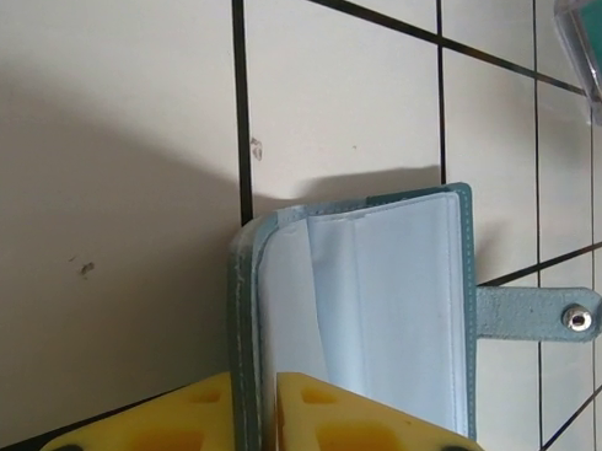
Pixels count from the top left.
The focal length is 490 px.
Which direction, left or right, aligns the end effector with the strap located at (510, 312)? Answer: right
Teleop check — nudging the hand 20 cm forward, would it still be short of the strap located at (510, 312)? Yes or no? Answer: no
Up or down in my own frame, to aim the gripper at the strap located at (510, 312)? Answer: down
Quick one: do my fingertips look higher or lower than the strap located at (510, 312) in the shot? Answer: lower
